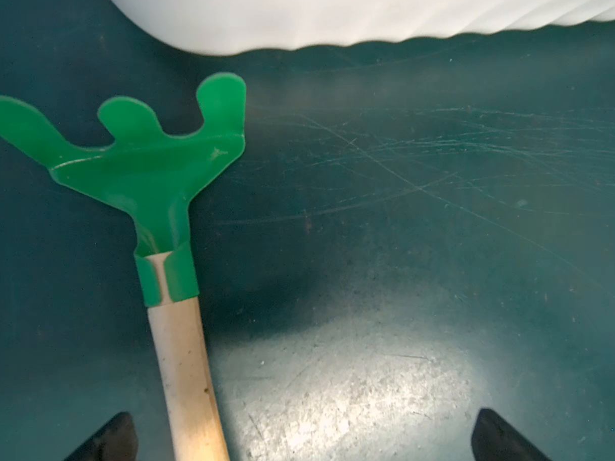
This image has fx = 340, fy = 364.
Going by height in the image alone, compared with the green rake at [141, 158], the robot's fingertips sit lower.
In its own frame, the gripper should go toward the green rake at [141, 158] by 6.2 cm to the left and 4.7 cm up.
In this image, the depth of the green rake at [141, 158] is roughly 12.7 cm.
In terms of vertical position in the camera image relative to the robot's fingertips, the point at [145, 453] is further down.
